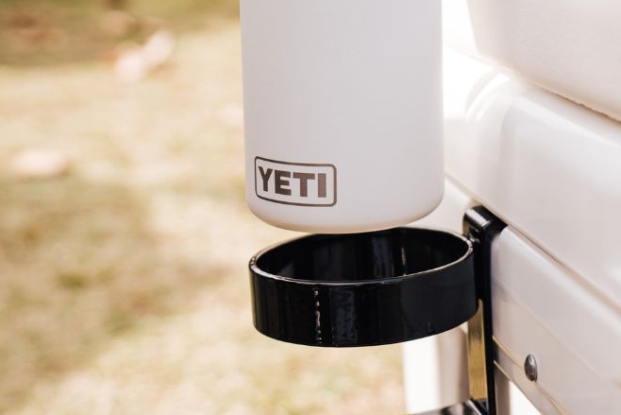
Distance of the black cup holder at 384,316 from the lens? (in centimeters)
65.9 centimeters or so.
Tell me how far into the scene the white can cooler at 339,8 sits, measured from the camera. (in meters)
That's 0.633 meters.
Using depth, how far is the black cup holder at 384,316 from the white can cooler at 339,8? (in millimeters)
129 millimeters or so.
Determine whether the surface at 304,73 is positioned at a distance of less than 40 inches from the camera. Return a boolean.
true
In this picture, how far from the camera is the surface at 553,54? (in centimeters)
65.5 centimeters from the camera.
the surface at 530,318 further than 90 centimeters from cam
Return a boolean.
false
